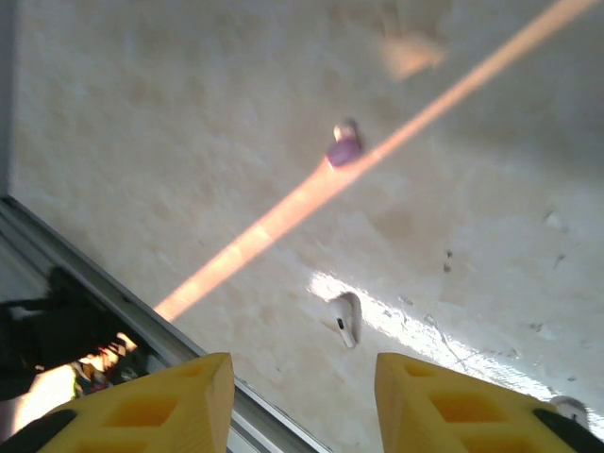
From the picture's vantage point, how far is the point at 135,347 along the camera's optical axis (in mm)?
371

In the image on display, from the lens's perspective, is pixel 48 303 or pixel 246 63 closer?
pixel 246 63

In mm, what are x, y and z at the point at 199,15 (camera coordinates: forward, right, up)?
(288, -80, 169)

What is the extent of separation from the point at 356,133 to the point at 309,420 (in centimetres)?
20.2

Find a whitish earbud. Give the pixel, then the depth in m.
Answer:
(344, 318), 0.241 m

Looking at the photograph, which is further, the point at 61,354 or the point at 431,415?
the point at 61,354

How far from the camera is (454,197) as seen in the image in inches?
7.77

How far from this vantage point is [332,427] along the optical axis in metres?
0.255

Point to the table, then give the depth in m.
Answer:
(141, 141), 0.345 m

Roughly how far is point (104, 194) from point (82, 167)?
52 mm

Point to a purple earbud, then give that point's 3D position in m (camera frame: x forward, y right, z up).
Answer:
(343, 150), at (0.219, 0.025, 0.047)

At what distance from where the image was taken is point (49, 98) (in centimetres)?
43.7

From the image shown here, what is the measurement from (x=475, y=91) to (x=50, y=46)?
1.537 ft

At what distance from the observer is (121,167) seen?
36.6 cm

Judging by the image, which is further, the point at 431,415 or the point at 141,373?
the point at 141,373

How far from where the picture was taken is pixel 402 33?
204 mm

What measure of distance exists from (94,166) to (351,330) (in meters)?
0.325

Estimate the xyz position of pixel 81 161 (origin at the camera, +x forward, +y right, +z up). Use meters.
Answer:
(0.409, -0.245, 0.076)

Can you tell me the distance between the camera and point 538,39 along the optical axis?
0.559 feet

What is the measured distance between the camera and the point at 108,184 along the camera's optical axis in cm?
38.3
